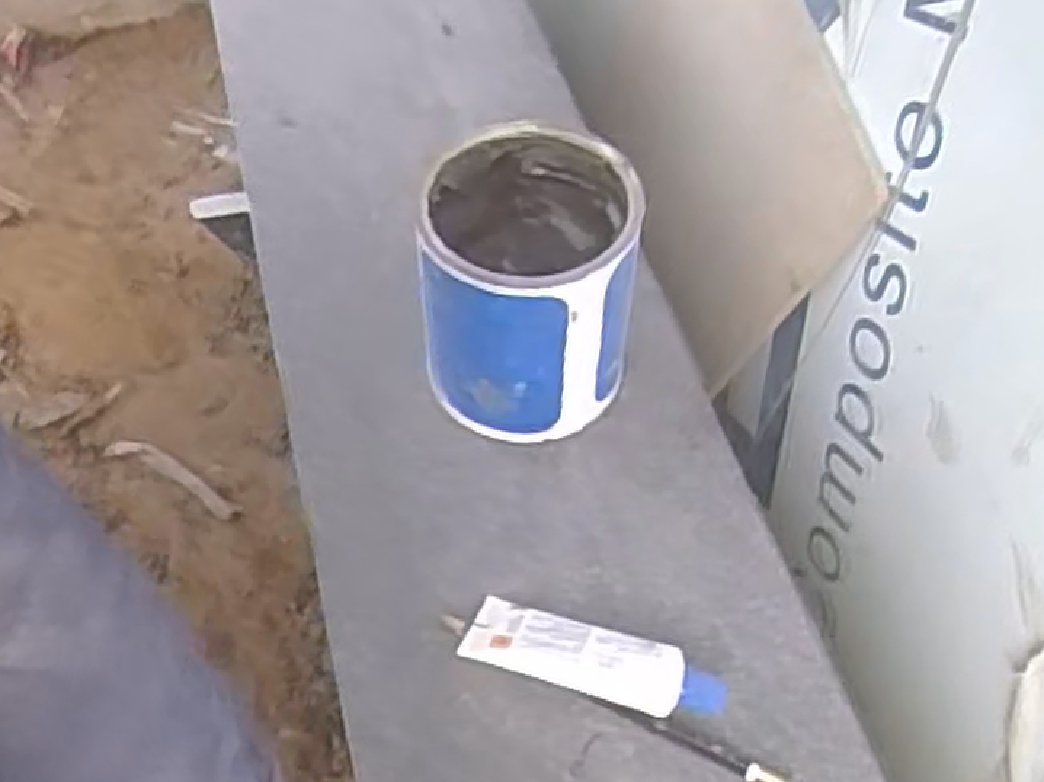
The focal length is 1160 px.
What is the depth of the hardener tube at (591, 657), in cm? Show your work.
Edges: (470, 622), (725, 701)
True size ≈ 11.5 cm
Apparent size = sqrt((725 - 470)^2 + (701 - 622)^2) = 267 px
Depth = focal length * true size / apparent size = 1160 * 11.5 / 267 = 50.0 cm
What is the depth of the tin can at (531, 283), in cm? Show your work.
Edges: (531, 123), (531, 444)
True size ≈ 15.5 cm
Apparent size = 444 - 123 = 321 px
Depth = focal length * true size / apparent size = 1160 * 15.5 / 321 = 56.0 cm
